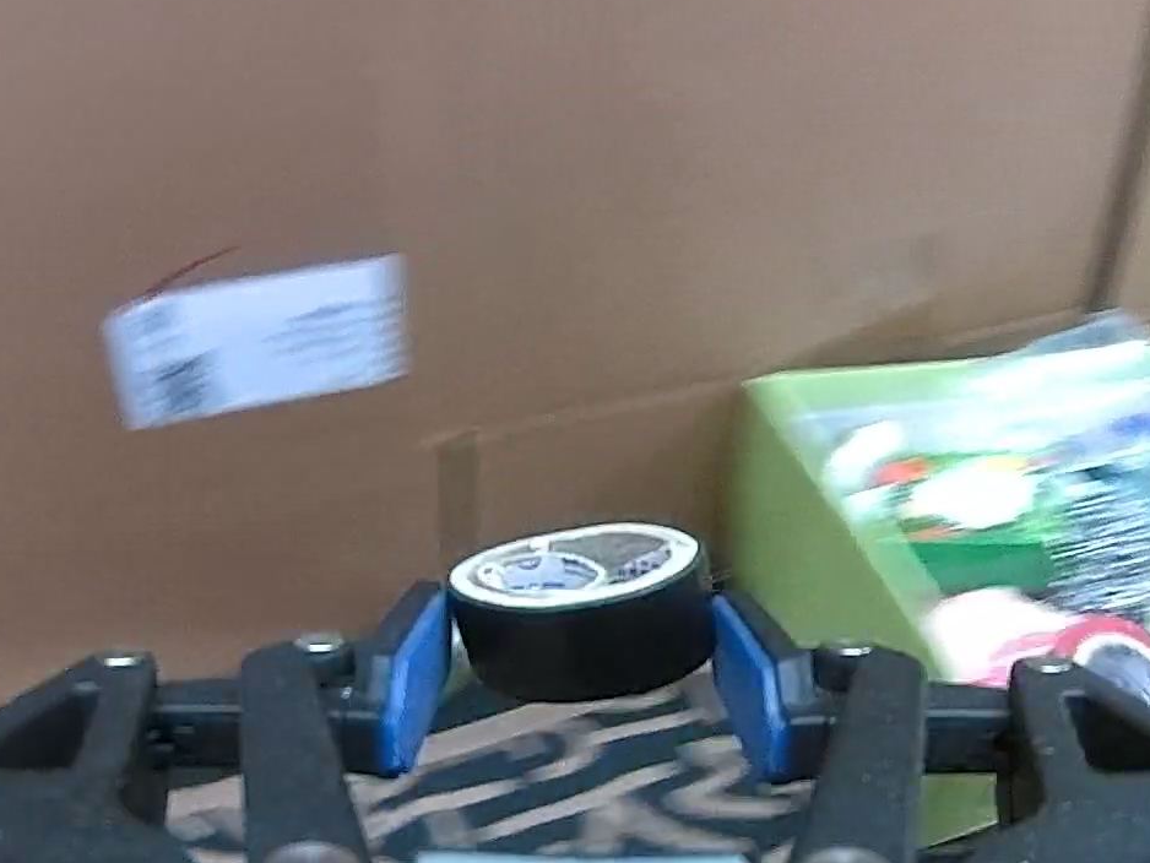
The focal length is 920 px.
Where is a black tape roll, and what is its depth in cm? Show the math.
Location: (582, 620)
Edges: (459, 631), (711, 595)
Size in the image = √((711 - 459)² + (631 - 595)²) = 255 px
Real size ≈ 3.9 cm
Distance = focal length · real size / size in the image = 920 · 3.9 / 255 = 14.1 cm
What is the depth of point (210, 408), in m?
0.25
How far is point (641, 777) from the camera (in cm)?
28.0
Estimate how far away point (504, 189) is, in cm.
25.8
